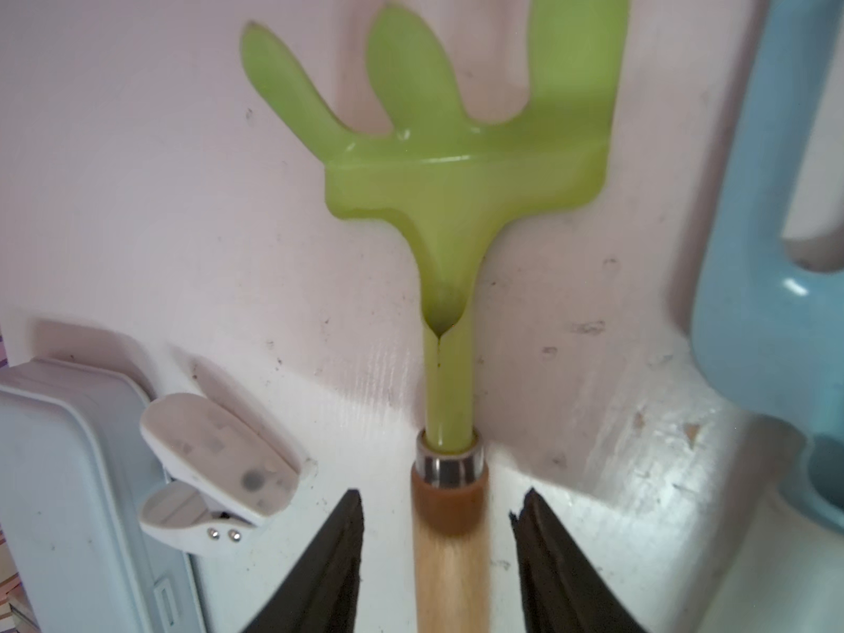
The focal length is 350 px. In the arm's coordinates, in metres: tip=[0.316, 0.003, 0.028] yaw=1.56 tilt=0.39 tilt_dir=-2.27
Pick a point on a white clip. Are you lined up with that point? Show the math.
White clip: pixel (234, 484)
Going straight down, the gripper lands at: (438, 512)
Offset right in the picture: about -0.075 m
Offset up in the picture: about -0.010 m, ignoring height (the point only appears above the landing spot because of the viewpoint)
Picture right, in the arm's axes = (cos(yaw), sin(yaw)) = (cos(1.56), sin(1.56)) = (0.011, 1.000)
Picture up, in the arm's axes = (-sin(yaw), cos(yaw)) = (-1.000, 0.011)
Move = offset right * picture right + offset up * picture up = -0.075 * (0.011, 1.000) + (-0.010) * (-1.000, 0.011) = (0.009, -0.075) m
New position = tip + move = (0.316, 0.003) + (0.009, -0.075) = (0.325, -0.072) m
Length of the move = sqrt(0.009^2 + (-0.075)^2) = 0.076 m
Lined up (within 0.02 m)? 0.076 >= 0.02, so no
